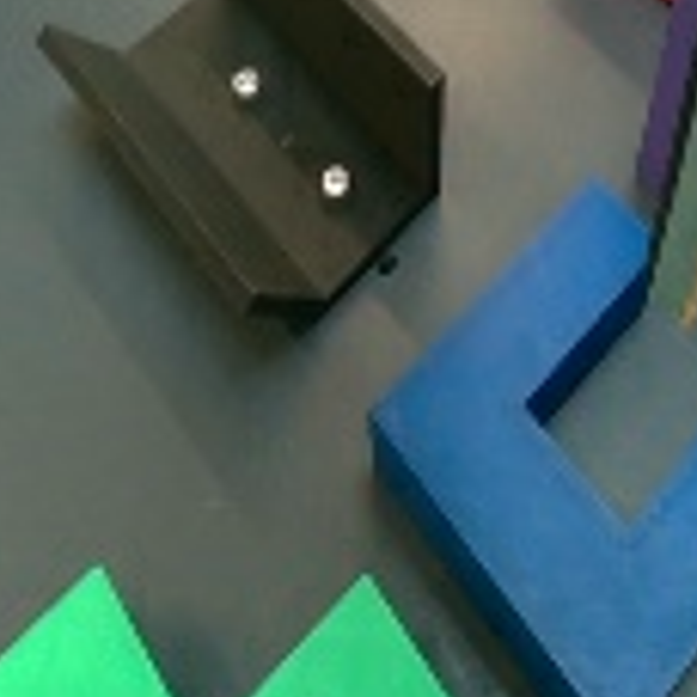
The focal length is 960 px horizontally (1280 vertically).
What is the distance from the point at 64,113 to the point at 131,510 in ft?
0.43

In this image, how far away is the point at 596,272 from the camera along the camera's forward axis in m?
0.30

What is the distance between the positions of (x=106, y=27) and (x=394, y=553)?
0.20m

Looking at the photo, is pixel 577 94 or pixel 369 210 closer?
pixel 369 210

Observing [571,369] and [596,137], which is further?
[596,137]

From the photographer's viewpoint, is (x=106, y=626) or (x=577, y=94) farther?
(x=577, y=94)

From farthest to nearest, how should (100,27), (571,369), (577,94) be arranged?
(100,27)
(577,94)
(571,369)

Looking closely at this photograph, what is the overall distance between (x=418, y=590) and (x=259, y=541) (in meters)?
0.05

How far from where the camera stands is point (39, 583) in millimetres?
302

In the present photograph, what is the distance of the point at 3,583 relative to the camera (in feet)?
0.99

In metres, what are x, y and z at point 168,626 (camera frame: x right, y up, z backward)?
(-0.053, -0.062, -0.295)

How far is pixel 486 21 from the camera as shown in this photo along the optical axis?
1.246 feet

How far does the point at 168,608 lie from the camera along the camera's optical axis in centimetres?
29.7

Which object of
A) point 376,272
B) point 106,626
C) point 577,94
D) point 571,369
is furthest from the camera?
point 577,94

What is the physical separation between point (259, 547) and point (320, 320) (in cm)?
6.3

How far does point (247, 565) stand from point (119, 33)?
7.12 inches

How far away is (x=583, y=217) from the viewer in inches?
12.01

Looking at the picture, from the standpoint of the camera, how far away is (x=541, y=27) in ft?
1.24

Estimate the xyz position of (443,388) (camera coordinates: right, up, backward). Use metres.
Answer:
(0.029, -0.009, -0.285)

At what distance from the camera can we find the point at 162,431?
32.0 centimetres

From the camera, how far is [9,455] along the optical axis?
0.32 metres

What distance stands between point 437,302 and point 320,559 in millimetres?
79

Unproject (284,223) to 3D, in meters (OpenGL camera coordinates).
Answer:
(-0.022, 0.034, -0.340)
